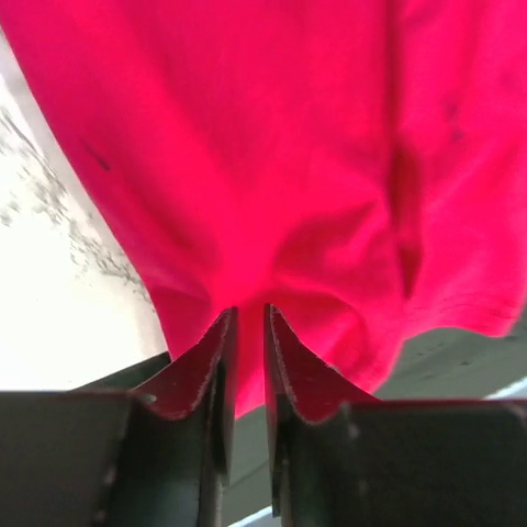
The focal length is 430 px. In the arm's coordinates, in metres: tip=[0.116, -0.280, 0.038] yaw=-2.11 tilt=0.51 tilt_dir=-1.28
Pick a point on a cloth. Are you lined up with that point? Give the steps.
Cloth: pixel (350, 164)
Going straight down, the gripper lands at: (225, 282)
Gap right in the picture ≈ 0.052 m
Gap up in the picture ≈ 0.042 m
Picture right, in the arm's axes = (cos(yaw), sin(yaw)) = (cos(-2.11), sin(-2.11)) = (-0.513, -0.858)
Picture up, in the arm's axes = (-sin(yaw), cos(yaw)) = (0.858, -0.513)
Move = gap right × picture right + gap up × picture up = 0.052 × (-0.513, -0.858) + 0.042 × (0.858, -0.513) = (0.009, -0.066) m
Goal = tip + move = (0.116, -0.280) + (0.009, -0.066) = (0.125, -0.346) m
Distance to move = √(0.009² + (-0.066)²) = 0.067 m
Lined up (within 0.02 m)? 0.067 ≥ 0.02, so no
